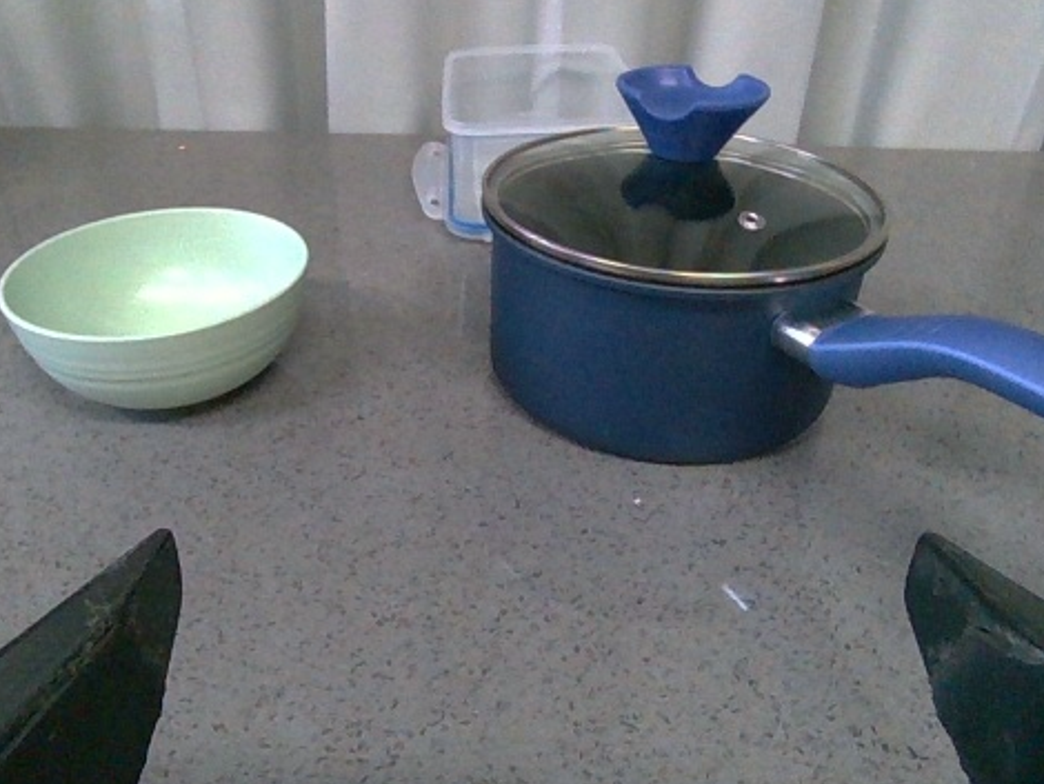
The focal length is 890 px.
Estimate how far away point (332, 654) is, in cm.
28.3
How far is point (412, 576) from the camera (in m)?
0.31
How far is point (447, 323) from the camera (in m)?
0.47
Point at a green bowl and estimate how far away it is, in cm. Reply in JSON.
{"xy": [158, 307], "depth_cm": 45.4}
